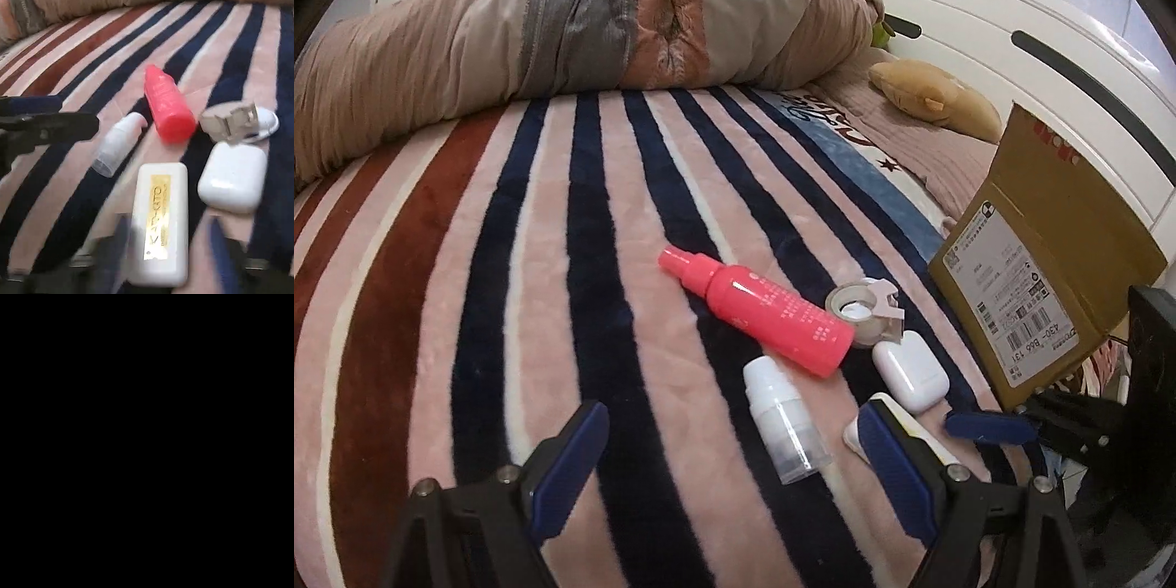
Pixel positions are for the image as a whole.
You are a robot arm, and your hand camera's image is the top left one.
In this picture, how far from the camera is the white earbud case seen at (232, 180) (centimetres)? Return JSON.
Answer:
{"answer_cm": 13.7}
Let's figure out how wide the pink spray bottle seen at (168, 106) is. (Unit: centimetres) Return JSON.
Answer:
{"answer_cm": 3.2}
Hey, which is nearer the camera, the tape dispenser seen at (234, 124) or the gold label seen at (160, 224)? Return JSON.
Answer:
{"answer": "gold label"}
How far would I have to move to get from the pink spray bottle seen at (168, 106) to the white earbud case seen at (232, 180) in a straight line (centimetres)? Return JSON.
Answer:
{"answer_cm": 7.9}
